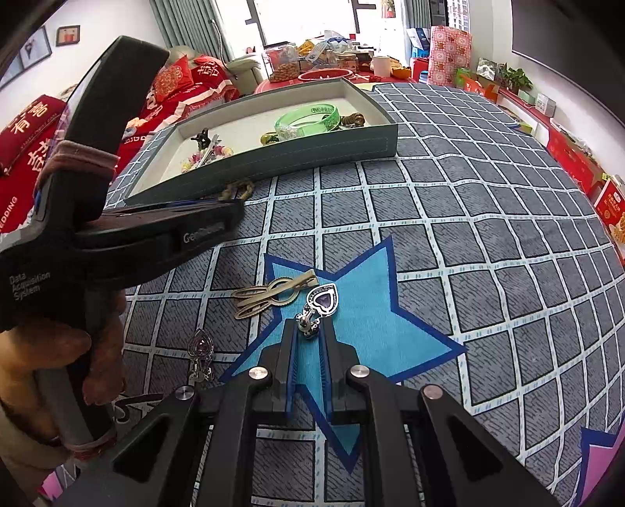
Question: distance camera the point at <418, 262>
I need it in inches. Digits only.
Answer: 5.5

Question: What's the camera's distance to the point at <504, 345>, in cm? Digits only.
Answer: 9.9

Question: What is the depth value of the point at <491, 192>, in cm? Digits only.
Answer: 16.1

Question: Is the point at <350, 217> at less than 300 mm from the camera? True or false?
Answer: True

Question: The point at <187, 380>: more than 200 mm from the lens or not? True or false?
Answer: False

